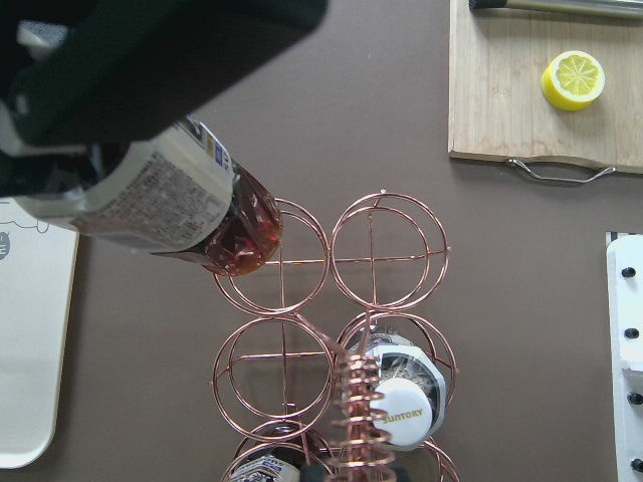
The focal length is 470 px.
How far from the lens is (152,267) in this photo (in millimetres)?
465

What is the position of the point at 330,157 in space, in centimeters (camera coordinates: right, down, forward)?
(0.8, -9.1, 49.3)

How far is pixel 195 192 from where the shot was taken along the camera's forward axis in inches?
7.79

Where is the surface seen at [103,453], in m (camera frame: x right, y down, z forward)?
(-0.201, 0.193, 0.429)

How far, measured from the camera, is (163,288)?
1.512ft

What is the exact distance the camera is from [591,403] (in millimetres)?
450

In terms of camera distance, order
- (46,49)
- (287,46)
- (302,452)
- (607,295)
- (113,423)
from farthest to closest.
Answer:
(607,295) → (113,423) → (302,452) → (46,49) → (287,46)

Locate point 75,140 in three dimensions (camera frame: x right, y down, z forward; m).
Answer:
(-0.062, -0.026, 0.118)

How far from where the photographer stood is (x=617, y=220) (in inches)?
19.18

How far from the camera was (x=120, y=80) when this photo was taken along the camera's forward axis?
97 mm

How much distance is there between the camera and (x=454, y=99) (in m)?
0.500

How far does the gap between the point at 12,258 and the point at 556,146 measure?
565 mm

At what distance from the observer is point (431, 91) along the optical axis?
51.0 cm

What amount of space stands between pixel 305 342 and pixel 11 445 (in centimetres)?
28.6

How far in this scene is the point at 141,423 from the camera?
436 millimetres

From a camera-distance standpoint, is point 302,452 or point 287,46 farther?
point 302,452

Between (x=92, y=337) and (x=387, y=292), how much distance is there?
0.289 meters

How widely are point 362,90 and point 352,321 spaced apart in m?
0.249

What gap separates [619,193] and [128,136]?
521 mm

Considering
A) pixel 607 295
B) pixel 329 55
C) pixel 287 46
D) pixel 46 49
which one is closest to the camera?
pixel 287 46

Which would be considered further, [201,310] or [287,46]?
[201,310]

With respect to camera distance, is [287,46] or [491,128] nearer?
[287,46]

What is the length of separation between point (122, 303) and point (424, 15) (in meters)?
0.450
